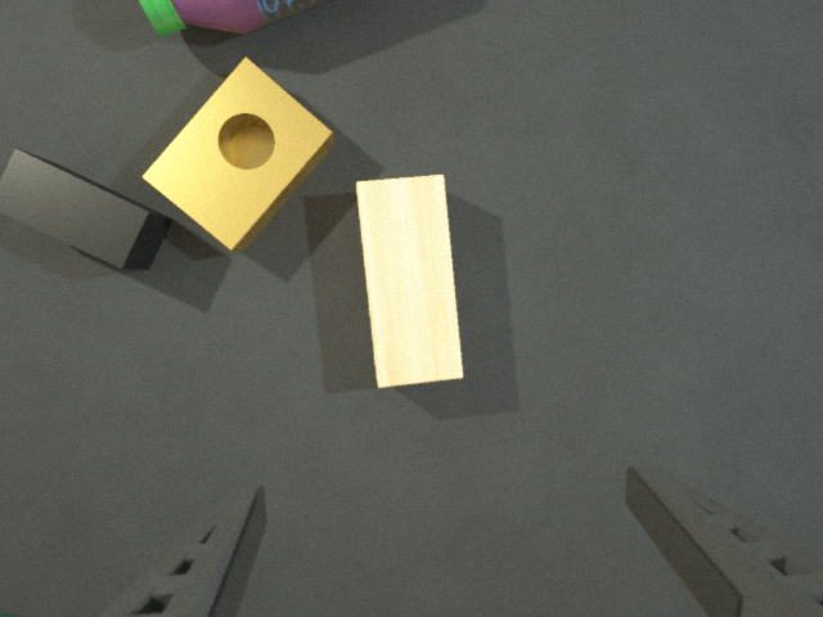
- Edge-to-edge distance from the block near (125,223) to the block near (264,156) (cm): 0.9
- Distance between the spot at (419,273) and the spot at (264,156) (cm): 11.0
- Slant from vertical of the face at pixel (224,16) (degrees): 17
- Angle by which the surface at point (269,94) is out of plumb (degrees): 90
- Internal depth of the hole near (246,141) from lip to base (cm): 2.5
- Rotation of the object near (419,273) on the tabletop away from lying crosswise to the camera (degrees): 84
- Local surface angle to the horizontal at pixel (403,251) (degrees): 0
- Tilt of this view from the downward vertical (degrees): 6
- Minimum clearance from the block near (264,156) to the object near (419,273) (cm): 2.6
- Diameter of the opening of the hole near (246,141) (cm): 2.8
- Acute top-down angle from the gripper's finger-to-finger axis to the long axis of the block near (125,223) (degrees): 28
